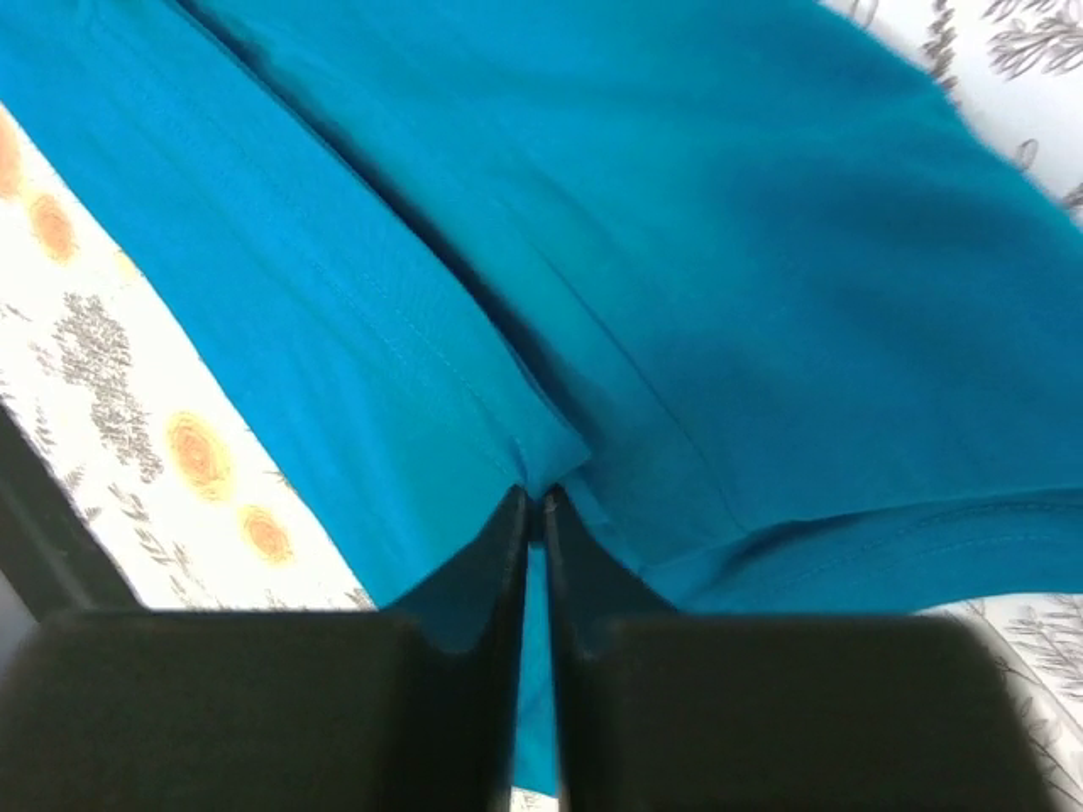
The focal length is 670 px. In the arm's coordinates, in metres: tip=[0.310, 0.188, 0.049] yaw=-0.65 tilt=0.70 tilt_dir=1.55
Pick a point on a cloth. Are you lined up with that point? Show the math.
Cloth: pixel (532, 249)
Going straight down, the gripper lands at: (567, 471)
Error right in the picture: about -0.015 m
Error up in the picture: about 0.051 m
Picture right, in the arm's axes = (cos(yaw), sin(yaw)) = (cos(-0.65), sin(-0.65)) = (0.796, -0.605)
Picture up, in the arm's axes = (-sin(yaw), cos(yaw)) = (0.605, 0.796)
Move = error right * picture right + error up * picture up = -0.015 * (0.796, -0.605) + 0.051 * (0.605, 0.796) = (0.019, 0.050) m
New position = tip + move = (0.310, 0.188) + (0.019, 0.050) = (0.329, 0.238) m
Distance to move = sqrt(0.019^2 + 0.050^2) = 0.053 m
Lined up (within 0.02 m)? 0.053 >= 0.02, so no
